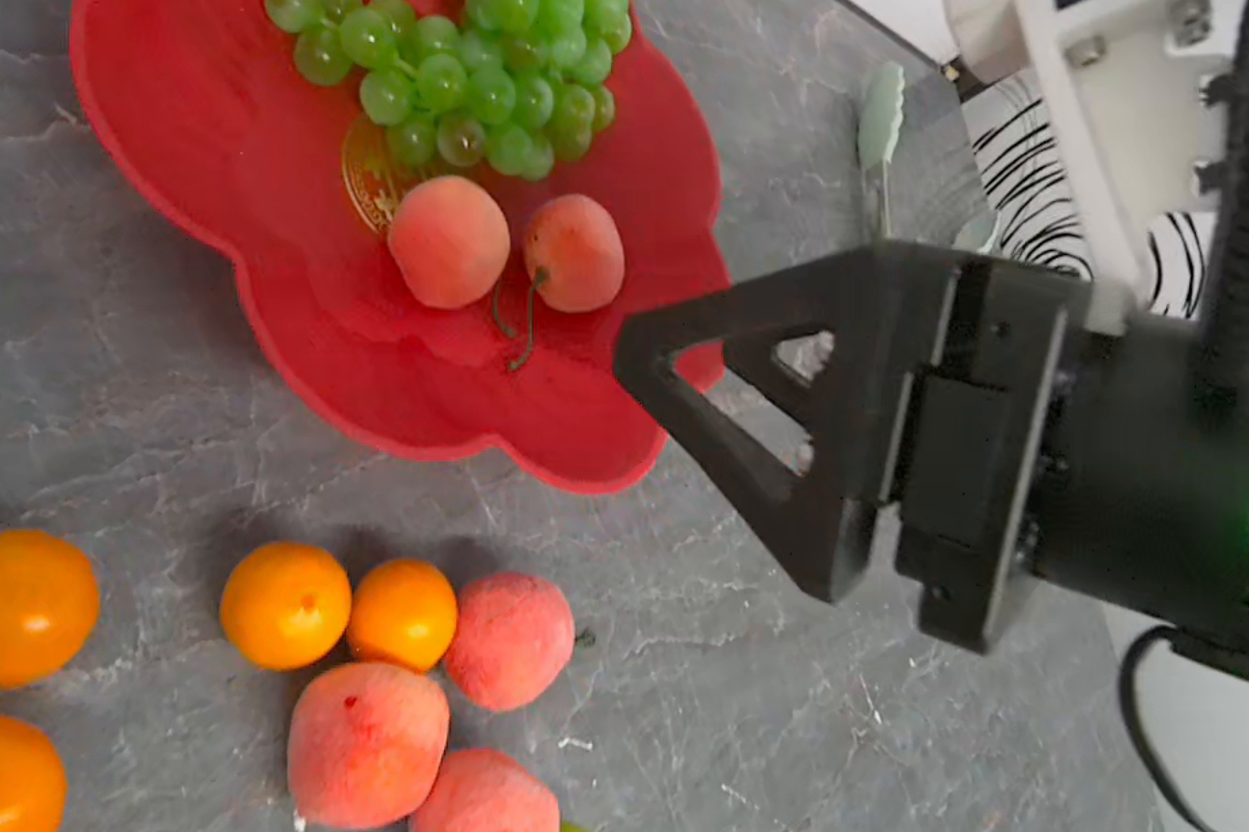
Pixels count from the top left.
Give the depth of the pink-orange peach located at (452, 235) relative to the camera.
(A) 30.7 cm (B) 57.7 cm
A
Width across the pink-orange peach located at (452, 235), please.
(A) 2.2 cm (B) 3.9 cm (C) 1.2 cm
B
